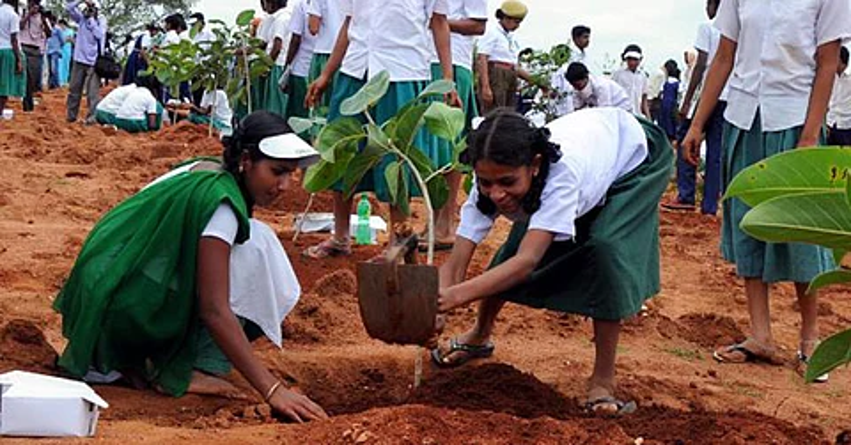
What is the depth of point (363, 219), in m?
5.770
